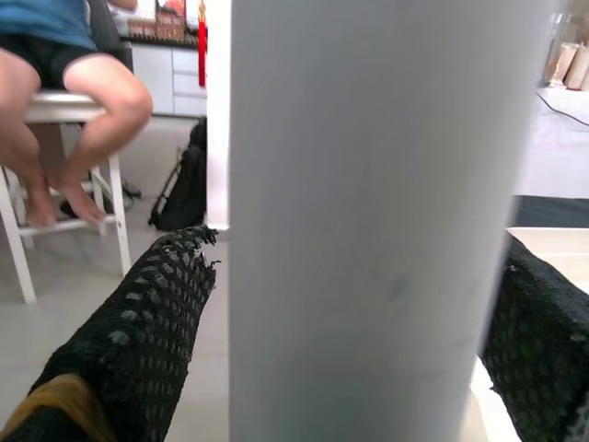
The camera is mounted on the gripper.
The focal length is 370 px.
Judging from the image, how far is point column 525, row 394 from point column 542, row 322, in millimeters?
Close to 14 millimeters.
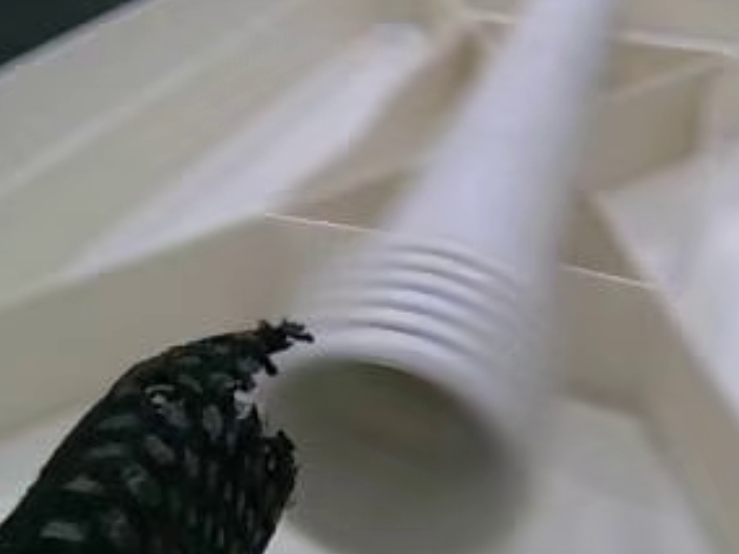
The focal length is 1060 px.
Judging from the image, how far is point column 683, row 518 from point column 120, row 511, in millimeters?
Close to 133 millimeters.
